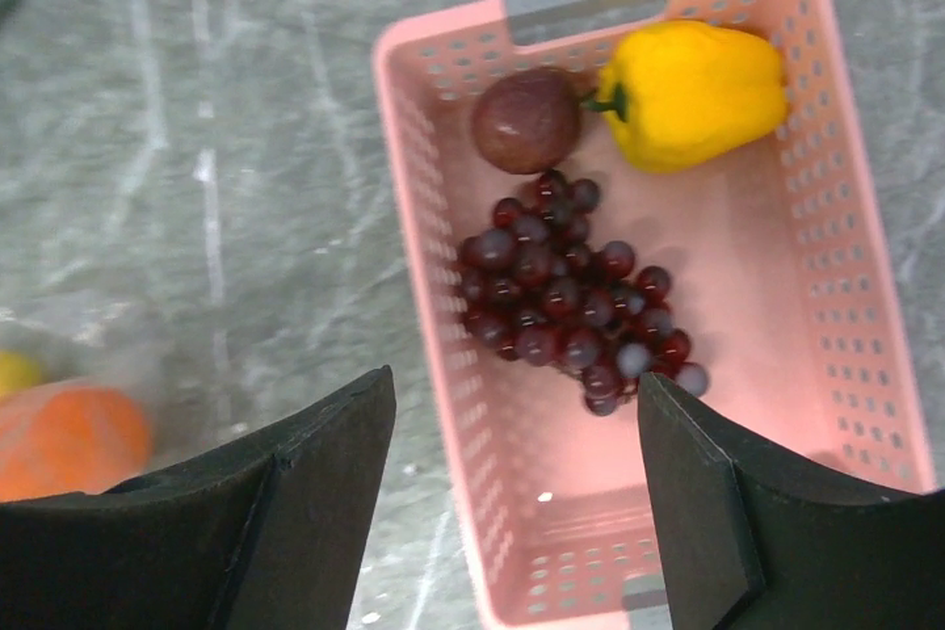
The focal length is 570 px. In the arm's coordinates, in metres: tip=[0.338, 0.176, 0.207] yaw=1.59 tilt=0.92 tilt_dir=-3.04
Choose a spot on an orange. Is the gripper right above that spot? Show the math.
Orange: at (62, 439)
Going straight down, the gripper lands at: (556, 362)
Error right in the image ≈ -0.242 m
Error up in the image ≈ -0.037 m
Image right, in the arm's axes = (cos(yaw), sin(yaw)) = (cos(1.59), sin(1.59)) = (-0.019, 1.000)
Image up, in the arm's axes = (-sin(yaw), cos(yaw)) = (-1.000, -0.019)
Move = error right * image right + error up * image up = -0.242 * (-0.019, 1.000) + (-0.037) * (-1.000, -0.019) = (0.042, -0.241) m
Target = tip + move = (0.338, 0.176) + (0.042, -0.241) = (0.380, -0.065) m
Length of the move = sqrt(0.042^2 + (-0.241)^2) = 0.245 m
Lined up (within 0.02 m)? 0.245 >= 0.02, so no
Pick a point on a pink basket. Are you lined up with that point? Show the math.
Pink basket: at (757, 223)
Going straight down, the gripper lands at: (556, 362)
Error right in the image ≈ 0.114 m
Error up in the image ≈ 0.079 m
Image right, in the arm's axes = (cos(yaw), sin(yaw)) = (cos(1.59), sin(1.59)) = (-0.019, 1.000)
Image up, in the arm's axes = (-sin(yaw), cos(yaw)) = (-1.000, -0.019)
Move = error right * image right + error up * image up = 0.114 * (-0.019, 1.000) + 0.079 * (-1.000, -0.019) = (-0.081, 0.112) m
Target = tip + move = (0.338, 0.176) + (-0.081, 0.112) = (0.257, 0.288) m
Length of the move = sqrt((-0.081)^2 + 0.112^2) = 0.138 m
Lined up (within 0.02 m)? 0.138 >= 0.02, so no
